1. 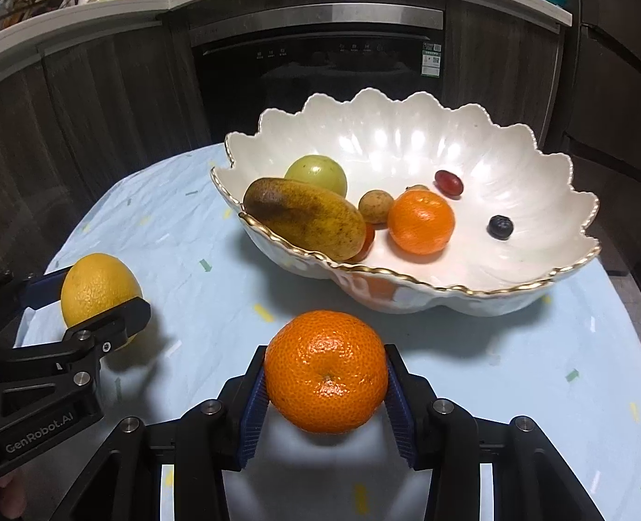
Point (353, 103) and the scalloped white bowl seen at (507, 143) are 16.8 cm apart.
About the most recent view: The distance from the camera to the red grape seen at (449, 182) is 22.5 cm.
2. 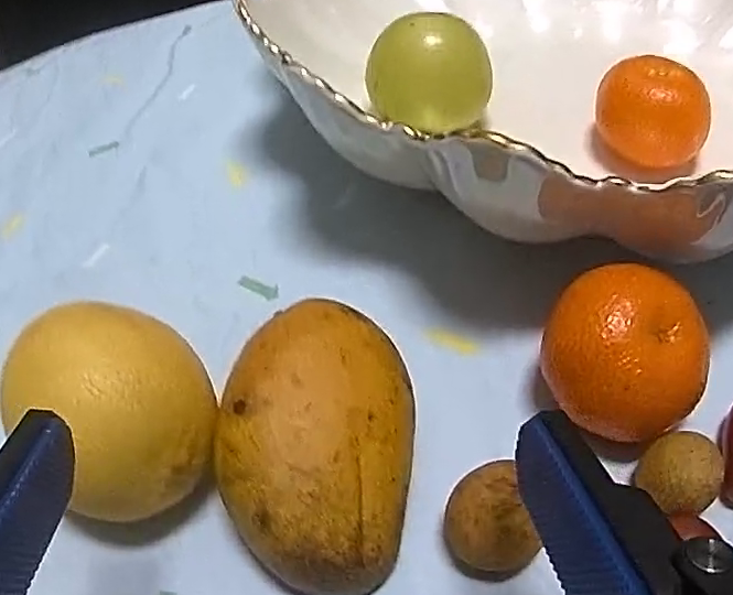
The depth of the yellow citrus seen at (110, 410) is 13.8 cm.
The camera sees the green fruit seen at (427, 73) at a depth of 22.5 cm.
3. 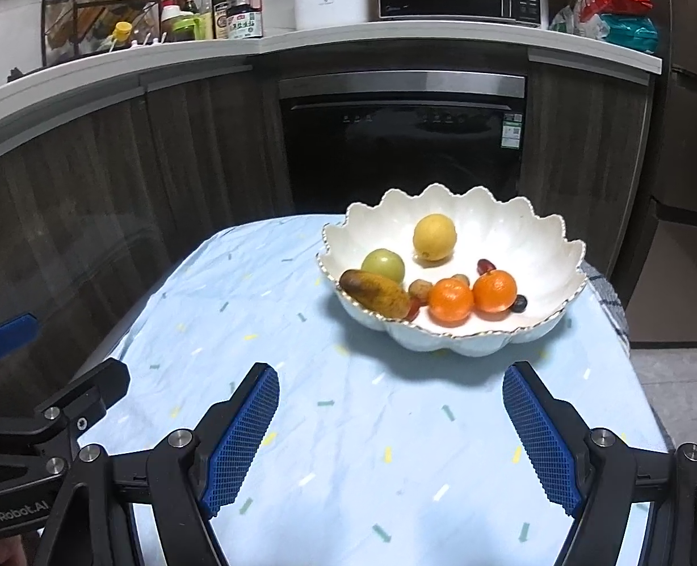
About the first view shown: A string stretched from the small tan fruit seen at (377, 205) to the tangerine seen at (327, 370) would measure 13.3 cm.
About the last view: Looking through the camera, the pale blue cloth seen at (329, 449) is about 24.6 cm away.
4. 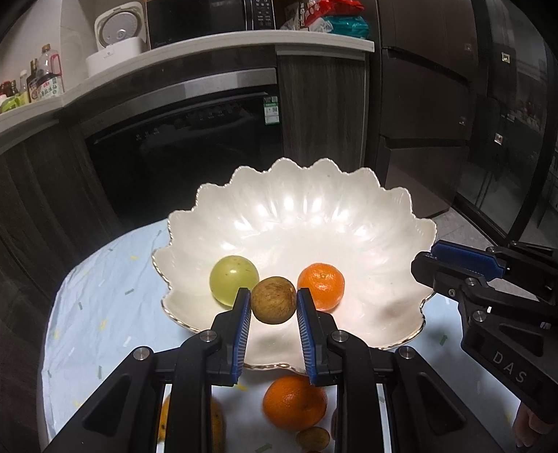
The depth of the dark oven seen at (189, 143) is 57.2 cm.
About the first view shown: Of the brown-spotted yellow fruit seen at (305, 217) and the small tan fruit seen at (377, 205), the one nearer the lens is the brown-spotted yellow fruit.
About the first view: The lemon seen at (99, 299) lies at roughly 11.1 cm from the camera.
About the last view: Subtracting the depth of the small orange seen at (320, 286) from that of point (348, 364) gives -12.3 cm.
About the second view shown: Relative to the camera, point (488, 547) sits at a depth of 14.4 cm.
